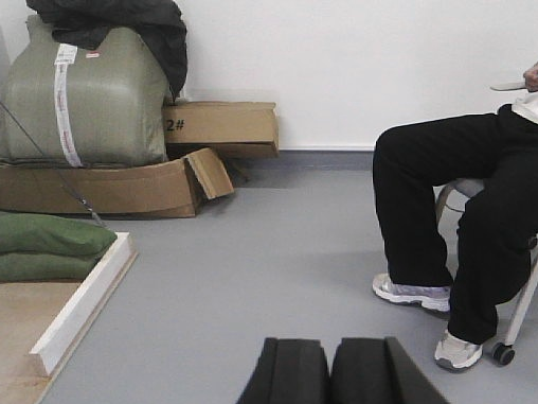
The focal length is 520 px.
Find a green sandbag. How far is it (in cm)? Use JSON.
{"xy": [16, 232], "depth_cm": 171.0}
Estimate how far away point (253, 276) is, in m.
1.81
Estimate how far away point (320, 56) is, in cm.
238.2
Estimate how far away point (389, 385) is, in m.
0.10
